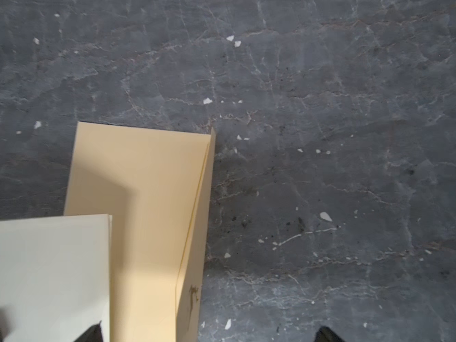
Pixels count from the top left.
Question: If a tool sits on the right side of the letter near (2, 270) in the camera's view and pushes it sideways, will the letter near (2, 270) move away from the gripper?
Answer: Yes

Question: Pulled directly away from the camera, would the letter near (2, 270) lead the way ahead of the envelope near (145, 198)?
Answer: No

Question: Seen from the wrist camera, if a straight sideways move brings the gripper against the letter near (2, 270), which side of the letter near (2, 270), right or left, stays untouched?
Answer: Left

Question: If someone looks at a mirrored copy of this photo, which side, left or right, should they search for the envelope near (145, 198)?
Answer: Right

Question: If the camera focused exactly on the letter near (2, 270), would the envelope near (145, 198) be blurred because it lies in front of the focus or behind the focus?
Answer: Behind the focus

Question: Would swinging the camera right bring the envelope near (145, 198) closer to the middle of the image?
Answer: No

